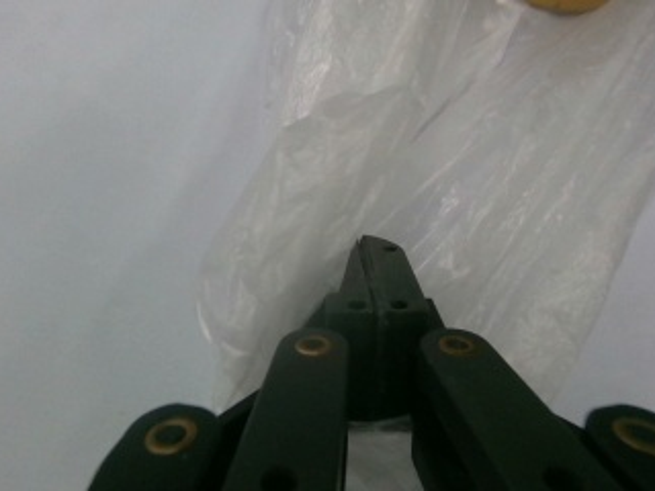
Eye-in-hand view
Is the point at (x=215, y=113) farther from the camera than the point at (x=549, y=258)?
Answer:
Yep
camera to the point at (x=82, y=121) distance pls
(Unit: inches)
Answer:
5.4 in
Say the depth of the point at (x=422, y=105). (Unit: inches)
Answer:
5.4 in
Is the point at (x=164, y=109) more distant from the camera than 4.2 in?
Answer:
Yep
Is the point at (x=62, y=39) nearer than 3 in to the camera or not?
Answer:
Nope
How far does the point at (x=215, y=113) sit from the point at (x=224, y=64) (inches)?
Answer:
0.7 in
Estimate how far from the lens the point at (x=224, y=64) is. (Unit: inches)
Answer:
5.9 in
